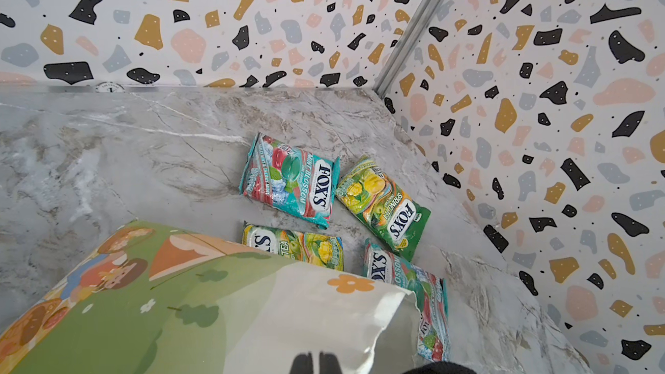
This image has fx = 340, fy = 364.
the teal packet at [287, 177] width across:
0.141 m
